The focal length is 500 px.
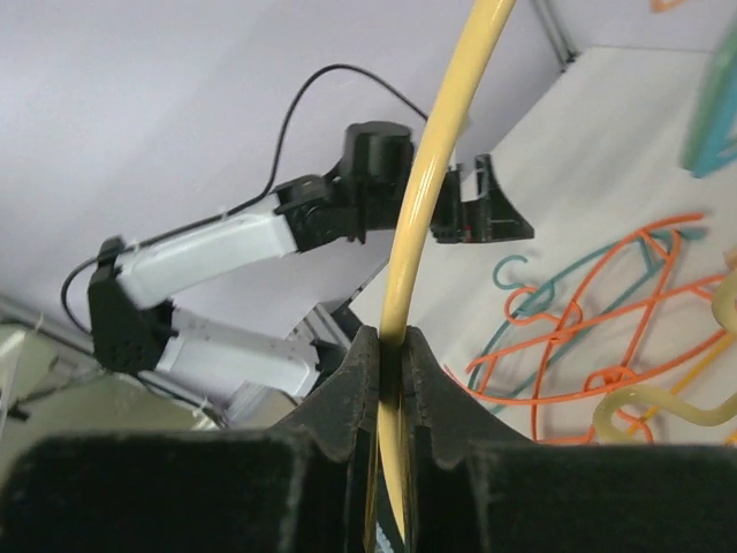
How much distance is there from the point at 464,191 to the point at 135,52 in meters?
0.522

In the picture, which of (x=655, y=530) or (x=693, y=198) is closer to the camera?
(x=655, y=530)

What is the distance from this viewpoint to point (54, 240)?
0.791m

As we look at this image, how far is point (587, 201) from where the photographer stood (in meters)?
0.738

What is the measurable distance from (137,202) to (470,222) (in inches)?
21.54

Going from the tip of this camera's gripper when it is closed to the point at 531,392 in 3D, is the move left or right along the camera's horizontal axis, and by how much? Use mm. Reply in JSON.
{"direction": "right", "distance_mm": 200}

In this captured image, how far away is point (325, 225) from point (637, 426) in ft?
1.309

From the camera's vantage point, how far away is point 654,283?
593mm

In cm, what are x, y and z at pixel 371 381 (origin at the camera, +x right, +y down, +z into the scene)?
(0.1, 2.2, 10.3)

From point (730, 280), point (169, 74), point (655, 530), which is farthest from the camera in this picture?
point (169, 74)

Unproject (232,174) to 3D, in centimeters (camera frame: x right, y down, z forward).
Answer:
(-23.0, -17.3, 85.6)

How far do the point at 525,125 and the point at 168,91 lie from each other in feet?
2.071

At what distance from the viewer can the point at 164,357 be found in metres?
0.575

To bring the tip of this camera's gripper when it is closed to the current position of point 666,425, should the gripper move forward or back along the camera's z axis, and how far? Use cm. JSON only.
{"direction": "forward", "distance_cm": 35.2}

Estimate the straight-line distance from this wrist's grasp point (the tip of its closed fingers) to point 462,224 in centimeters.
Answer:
44.4

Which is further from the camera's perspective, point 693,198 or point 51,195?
point 51,195

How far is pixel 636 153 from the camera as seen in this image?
73.3 centimetres

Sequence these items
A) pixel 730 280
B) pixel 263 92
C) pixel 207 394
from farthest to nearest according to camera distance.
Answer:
pixel 207 394, pixel 263 92, pixel 730 280

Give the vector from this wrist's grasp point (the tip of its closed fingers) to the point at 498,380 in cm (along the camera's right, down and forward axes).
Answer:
(16.8, 12.4, 51.4)

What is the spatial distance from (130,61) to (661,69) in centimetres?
83.7

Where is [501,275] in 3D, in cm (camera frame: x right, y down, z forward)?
(20.7, -0.1, 76.1)

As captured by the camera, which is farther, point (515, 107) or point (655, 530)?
point (515, 107)

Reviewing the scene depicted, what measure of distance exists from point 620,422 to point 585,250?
0.836ft

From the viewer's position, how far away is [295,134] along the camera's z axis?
870mm

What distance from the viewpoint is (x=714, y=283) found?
0.546 m

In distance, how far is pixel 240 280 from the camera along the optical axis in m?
0.945

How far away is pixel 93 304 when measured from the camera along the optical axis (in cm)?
51.1
